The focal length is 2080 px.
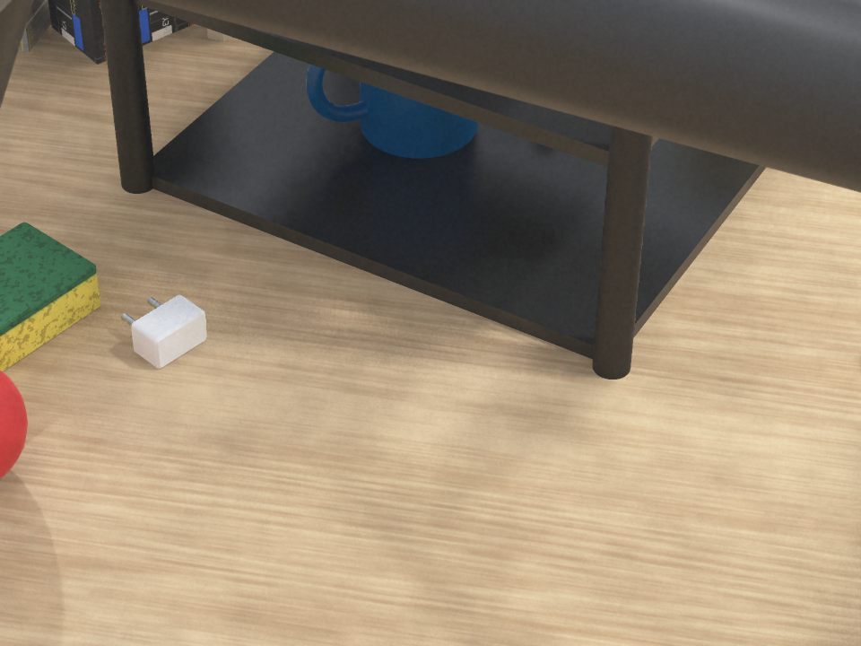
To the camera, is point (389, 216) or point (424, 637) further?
point (389, 216)

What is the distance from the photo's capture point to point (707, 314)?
3.852 feet

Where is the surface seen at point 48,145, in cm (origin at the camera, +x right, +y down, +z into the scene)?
(-23.7, -11.0, 129.0)

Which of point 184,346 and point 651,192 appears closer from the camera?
point 184,346

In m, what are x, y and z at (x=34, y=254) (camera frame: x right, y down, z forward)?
(-0.221, -0.038, 1.162)

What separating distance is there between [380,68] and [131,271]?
0.667ft

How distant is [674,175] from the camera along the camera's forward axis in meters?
1.25

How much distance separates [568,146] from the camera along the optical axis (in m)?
1.06

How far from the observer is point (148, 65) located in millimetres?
1357

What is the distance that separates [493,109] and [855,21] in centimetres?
43.8

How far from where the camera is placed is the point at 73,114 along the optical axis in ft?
4.32

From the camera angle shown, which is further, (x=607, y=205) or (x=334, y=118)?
(x=334, y=118)

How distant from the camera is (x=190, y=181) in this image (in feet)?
4.09

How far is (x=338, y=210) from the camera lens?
48.30 inches

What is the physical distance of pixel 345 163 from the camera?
1261 mm

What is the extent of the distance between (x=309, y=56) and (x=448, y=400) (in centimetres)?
20.1

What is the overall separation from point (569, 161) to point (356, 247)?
0.15m

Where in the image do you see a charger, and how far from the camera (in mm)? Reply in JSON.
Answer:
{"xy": [167, 330], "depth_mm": 1127}
